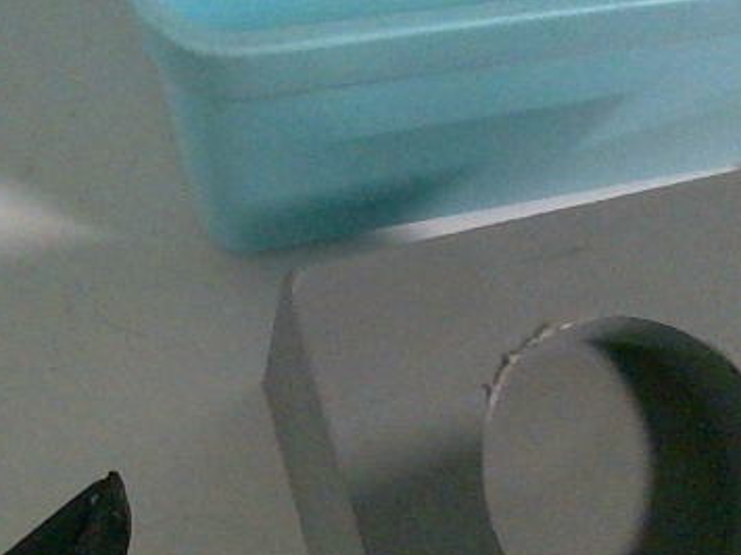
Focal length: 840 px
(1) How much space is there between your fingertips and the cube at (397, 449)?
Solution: The cube at (397, 449) is 1.7 centimeters away.
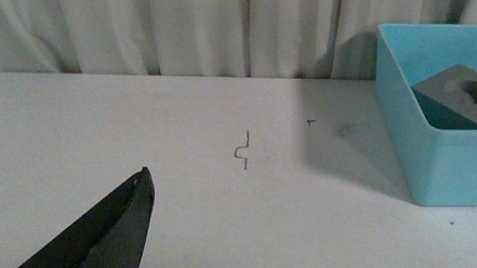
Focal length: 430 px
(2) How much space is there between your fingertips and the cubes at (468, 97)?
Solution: The cubes at (468, 97) is 41.1 centimeters away.
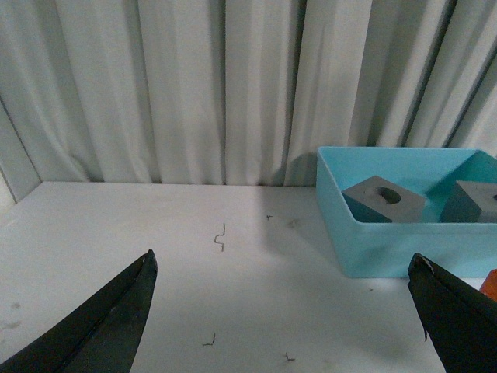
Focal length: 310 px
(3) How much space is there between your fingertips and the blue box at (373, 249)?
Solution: The blue box at (373, 249) is 33.6 centimeters away.
